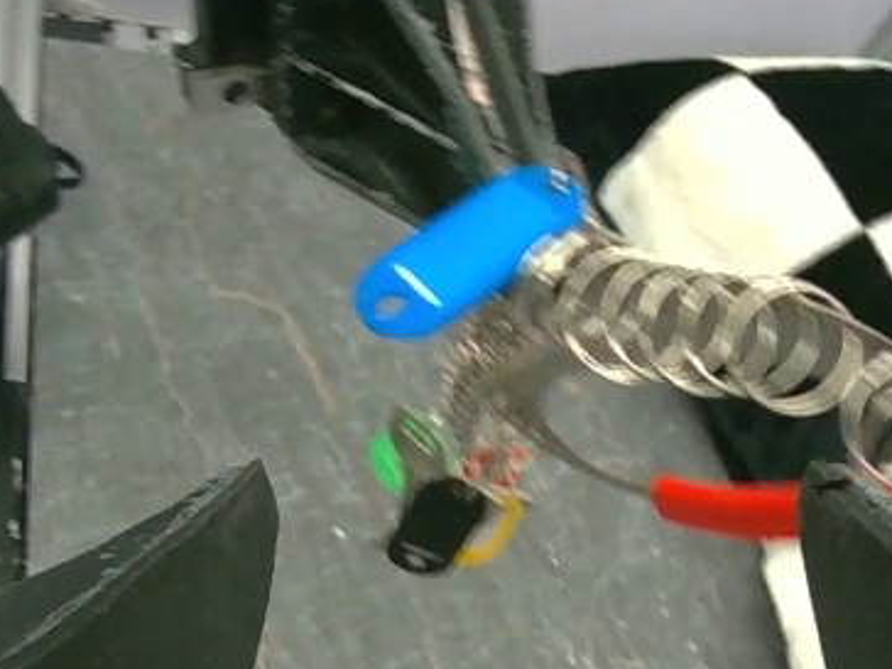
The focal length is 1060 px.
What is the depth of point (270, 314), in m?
0.659
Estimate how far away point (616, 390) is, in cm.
73.6
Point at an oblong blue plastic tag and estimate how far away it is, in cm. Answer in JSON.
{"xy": [454, 265], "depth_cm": 18.9}
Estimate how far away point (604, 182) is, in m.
0.763
